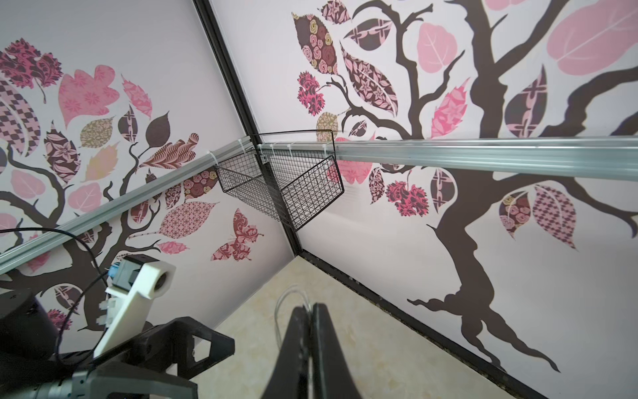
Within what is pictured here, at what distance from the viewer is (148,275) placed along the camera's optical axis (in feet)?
0.791

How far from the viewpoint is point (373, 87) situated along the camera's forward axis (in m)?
0.375

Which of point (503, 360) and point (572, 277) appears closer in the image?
point (572, 277)

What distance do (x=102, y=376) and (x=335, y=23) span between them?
489 mm

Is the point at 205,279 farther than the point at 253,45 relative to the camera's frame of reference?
Yes

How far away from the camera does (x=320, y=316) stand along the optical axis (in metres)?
0.084

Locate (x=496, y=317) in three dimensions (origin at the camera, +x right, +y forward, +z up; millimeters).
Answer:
(346, 415, -218)

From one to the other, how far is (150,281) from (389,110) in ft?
1.306

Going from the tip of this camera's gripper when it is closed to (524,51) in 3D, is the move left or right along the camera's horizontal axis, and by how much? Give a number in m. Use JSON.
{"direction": "right", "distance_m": 0.227}

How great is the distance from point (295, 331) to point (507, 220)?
392mm

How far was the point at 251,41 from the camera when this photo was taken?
53.9 cm

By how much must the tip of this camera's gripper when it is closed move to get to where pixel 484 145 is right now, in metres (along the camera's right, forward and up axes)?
(0.217, 0.184, 0.105)

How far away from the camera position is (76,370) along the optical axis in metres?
0.207

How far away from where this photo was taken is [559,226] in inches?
11.49

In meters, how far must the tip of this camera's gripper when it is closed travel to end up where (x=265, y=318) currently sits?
0.672

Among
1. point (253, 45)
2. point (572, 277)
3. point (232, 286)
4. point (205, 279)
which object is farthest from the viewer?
point (232, 286)

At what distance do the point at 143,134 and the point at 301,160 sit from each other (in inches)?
15.89

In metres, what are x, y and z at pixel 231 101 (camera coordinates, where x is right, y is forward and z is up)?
(-0.243, 0.685, 0.259)

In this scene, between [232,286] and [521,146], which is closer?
[521,146]

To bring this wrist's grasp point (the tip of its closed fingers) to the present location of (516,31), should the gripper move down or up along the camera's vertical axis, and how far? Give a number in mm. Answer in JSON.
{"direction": "up", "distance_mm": 207}

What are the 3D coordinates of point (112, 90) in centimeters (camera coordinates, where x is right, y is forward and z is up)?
(-46.0, 51.6, 21.8)

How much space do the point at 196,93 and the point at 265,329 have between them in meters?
0.655

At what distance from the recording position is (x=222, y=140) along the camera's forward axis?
687 millimetres

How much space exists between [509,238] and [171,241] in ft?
2.532

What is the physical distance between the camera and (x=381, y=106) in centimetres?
38.2

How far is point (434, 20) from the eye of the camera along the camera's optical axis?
0.276 m

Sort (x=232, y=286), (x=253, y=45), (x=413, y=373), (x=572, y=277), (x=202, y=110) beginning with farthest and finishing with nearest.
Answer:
(x=232, y=286) > (x=202, y=110) > (x=253, y=45) > (x=413, y=373) > (x=572, y=277)
